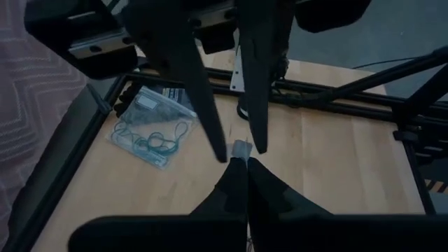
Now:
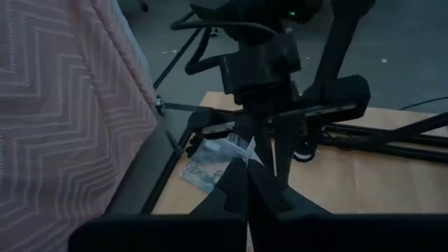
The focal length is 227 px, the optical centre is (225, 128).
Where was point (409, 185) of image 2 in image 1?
[350, 142]
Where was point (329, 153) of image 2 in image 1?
[277, 111]
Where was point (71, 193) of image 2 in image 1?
out of view
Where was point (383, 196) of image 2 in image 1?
[327, 154]
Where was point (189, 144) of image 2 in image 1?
[119, 101]
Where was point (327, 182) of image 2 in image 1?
[274, 141]
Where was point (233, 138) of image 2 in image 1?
[173, 94]
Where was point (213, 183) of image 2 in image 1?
[148, 146]
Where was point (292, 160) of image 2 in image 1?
[239, 119]
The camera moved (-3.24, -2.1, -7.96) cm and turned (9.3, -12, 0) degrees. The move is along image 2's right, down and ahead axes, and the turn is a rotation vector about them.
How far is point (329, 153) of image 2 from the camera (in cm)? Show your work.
In image 1: (277, 111)
Lens distortion: small
With the camera's turn undone = (277, 111) rotated by (-9.3, 12, 0) degrees = (331, 148)
Shift in y = 148 − 153 = -5 px, too small to triangulate
Depth by eye ≈ 62.1 cm
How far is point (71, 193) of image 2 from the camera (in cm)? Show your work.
In image 1: out of view, so can't triangulate
Depth by eye ≈ 103.5 cm
